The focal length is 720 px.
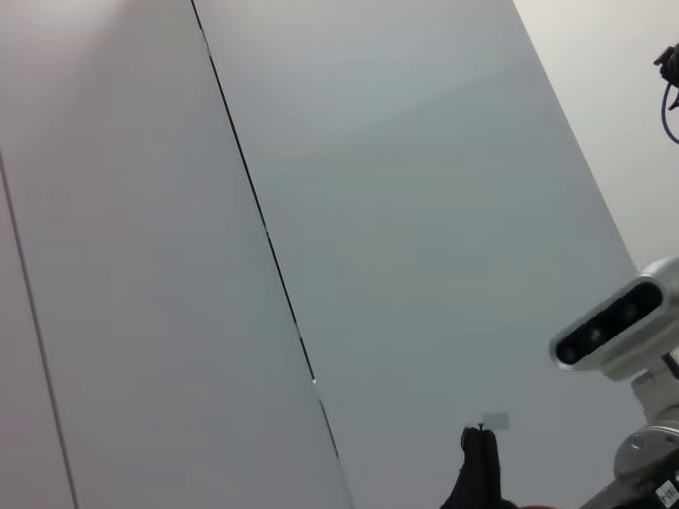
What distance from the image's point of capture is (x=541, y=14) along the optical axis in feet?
6.291

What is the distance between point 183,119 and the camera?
0.952 m

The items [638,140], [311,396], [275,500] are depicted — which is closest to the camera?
[275,500]

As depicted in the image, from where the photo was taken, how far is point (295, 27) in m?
1.049

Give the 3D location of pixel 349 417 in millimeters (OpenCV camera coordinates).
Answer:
(13, 215, 941)

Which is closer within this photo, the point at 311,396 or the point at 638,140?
the point at 311,396

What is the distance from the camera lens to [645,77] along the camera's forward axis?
1.794 metres

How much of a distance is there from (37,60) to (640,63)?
1.522 meters

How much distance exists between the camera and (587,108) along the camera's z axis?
1.833 m

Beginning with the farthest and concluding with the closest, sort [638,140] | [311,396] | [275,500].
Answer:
[638,140] → [311,396] → [275,500]

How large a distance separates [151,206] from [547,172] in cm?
47.3

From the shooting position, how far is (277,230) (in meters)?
1.020

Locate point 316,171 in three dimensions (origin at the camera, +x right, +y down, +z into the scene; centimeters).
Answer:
(-3.2, -11.7, 100.8)

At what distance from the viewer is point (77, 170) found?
714 millimetres

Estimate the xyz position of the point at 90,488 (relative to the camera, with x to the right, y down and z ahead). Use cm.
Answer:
(-19.5, 18.3, 56.2)

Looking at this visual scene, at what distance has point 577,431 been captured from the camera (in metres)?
0.833

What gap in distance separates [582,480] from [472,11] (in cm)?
59.5

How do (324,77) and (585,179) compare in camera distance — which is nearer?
(585,179)

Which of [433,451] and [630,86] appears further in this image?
[630,86]

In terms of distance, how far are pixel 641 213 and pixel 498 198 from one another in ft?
3.238

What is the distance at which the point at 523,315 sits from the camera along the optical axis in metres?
0.873

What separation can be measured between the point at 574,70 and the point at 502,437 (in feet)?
4.207

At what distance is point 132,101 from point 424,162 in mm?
374
